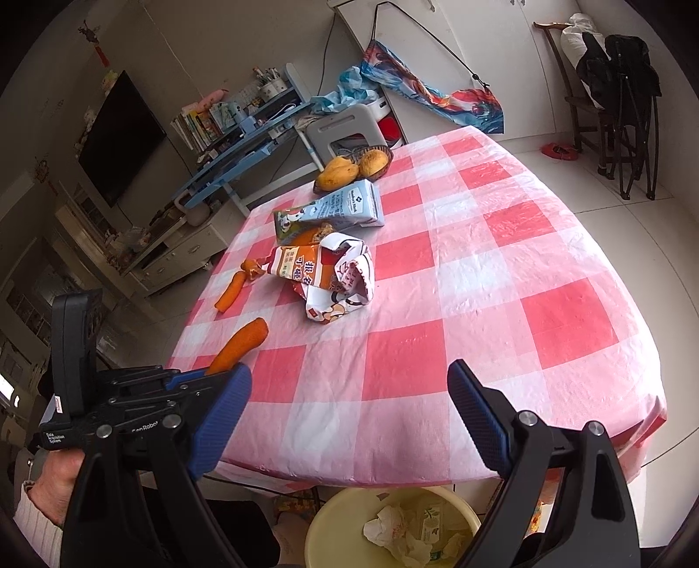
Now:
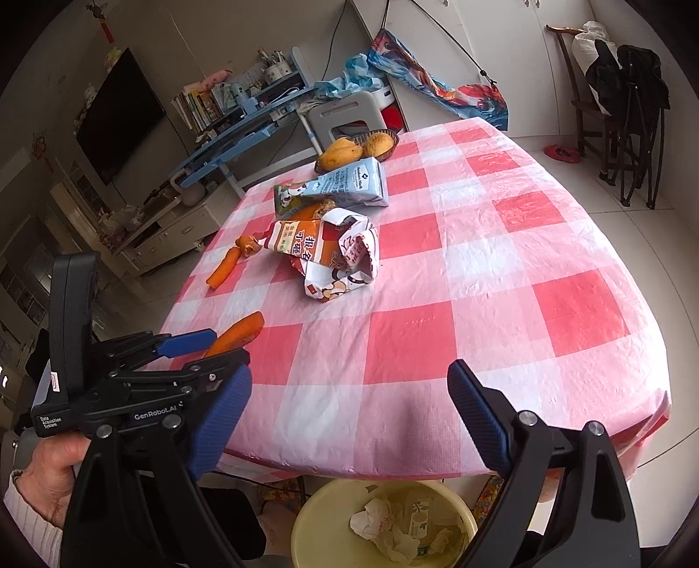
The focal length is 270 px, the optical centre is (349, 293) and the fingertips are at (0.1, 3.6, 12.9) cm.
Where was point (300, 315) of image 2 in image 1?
[304, 336]
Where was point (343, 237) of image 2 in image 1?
[339, 263]
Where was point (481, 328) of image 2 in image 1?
[470, 344]
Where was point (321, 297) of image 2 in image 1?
[322, 320]
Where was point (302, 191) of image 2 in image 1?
[300, 216]
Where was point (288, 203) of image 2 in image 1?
[287, 228]
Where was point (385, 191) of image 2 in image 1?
[379, 211]
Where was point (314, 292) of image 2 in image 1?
[315, 315]
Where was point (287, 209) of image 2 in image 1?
[287, 234]
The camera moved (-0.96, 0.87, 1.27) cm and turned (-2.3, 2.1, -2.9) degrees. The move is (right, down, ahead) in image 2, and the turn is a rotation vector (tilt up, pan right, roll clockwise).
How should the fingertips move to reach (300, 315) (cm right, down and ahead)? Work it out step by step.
In image 1: (304, 336)
Lens distortion: small
Corrected for the turn = (304, 336) rotated by (2.3, -2.1, 2.9) degrees = (292, 323)
Shift in x = 292 - 300 = -8 px, too small to triangulate
Estimated depth ≈ 21.4 cm
Right of the camera = (x - centre x) × depth / focal length = (300 - 349) × 21.4 / 270 = -3.9 cm
Down from the camera = (y - centre y) × depth / focal length = (315 - 293) × 21.4 / 270 = 1.7 cm
Offset = (right, down, depth) - fingertips = (-3.9, 1.7, 21.4) - (0.1, 3.6, 12.9) = (-4.0, -1.9, 8.5) cm
Is that point where the fingertips would close? no
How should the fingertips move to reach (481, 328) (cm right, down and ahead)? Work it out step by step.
In image 1: (470, 344)
Lens distortion: small
Corrected for the turn = (470, 344) rotated by (2.3, -2.1, 2.9) degrees = (455, 338)
Shift in x = 455 - 481 = -26 px
Pixels from centre = 455 - 349 = 106 px
Depth = (focal length × move right - pixels from centre × move ahead) / shift = (270 × (-0.96) - 106 × 1.27) / (-26) = (-259.2 - 134.62) / (-26) = -393.82 / (-26) = 15.1 cm
Right of the camera ≈ 8.1 cm
Down from the camera ≈ 2.2 cm
Offset = (right, down, depth) - fingertips = (8.1, 2.2, 15.1) - (0.1, 3.6, 12.9) = (8.0, -1.4, 2.2) cm
Is that point where the fingertips would close? no
